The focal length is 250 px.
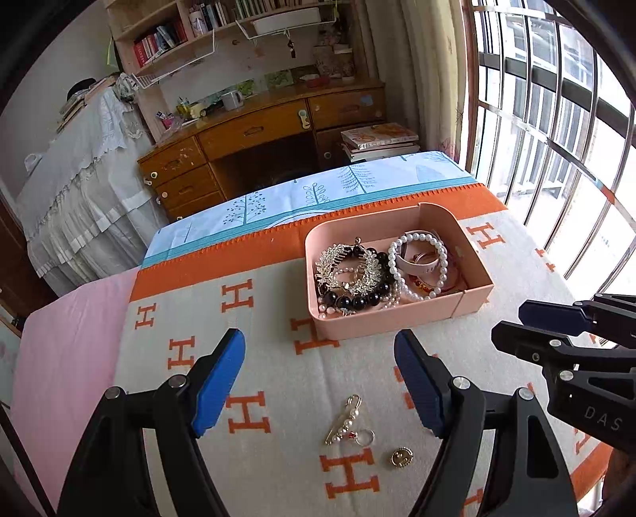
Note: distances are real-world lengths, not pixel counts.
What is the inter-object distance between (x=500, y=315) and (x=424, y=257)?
116mm

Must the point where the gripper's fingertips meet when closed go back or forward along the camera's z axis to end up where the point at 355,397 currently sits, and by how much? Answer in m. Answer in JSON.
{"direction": "forward", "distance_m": 0.067}

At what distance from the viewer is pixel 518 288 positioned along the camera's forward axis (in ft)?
0.717

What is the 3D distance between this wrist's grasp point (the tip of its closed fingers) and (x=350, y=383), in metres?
0.109

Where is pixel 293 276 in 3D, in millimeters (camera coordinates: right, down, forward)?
(-28, 8, 302)

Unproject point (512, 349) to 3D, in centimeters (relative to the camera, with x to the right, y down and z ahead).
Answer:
(11.4, 4.6, 10.2)

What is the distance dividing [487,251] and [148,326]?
488 millimetres

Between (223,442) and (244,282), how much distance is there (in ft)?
0.658

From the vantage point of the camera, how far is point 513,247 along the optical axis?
0.832 feet

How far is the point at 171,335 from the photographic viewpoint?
0.922 ft

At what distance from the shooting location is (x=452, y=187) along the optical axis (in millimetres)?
351

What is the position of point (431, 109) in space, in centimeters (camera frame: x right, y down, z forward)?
(34.4, -47.8, 55.7)

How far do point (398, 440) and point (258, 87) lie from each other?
1.620 m

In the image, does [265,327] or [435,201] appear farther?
[435,201]

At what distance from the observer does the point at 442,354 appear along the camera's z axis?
203 mm

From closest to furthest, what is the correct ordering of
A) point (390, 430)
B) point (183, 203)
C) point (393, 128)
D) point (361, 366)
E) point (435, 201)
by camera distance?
point (390, 430)
point (361, 366)
point (435, 201)
point (393, 128)
point (183, 203)

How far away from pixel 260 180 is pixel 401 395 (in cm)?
136.4

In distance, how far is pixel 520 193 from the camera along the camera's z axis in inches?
39.11

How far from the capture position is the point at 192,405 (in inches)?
2.50

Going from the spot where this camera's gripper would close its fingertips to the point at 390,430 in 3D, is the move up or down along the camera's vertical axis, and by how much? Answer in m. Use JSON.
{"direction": "down", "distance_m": 0.104}

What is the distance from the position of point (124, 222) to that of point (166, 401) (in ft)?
4.448

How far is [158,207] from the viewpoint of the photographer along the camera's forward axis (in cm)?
112.3

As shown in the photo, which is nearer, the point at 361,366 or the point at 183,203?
the point at 361,366

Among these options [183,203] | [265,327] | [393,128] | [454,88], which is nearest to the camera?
[265,327]

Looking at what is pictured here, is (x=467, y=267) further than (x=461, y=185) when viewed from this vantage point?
No

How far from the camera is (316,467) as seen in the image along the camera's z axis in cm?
16.2

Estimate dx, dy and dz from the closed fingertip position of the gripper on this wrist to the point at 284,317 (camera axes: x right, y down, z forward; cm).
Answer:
(-3.5, 1.8, 13.7)
